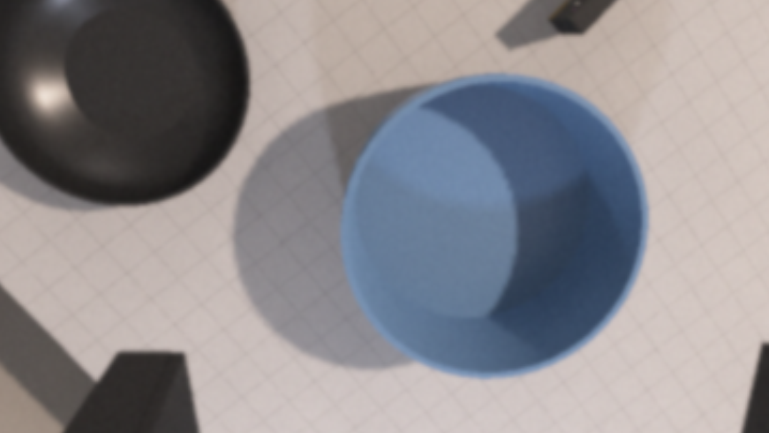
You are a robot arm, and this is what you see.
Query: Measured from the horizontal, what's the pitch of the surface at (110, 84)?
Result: 0°
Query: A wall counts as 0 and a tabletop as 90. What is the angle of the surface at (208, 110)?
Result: 61°
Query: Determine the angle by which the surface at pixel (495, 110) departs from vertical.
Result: 90°
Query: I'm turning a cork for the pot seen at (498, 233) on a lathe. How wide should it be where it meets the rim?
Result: 16.1 centimeters
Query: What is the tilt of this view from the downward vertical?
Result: 13°
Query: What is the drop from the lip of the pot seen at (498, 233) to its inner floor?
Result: 7.6 centimeters
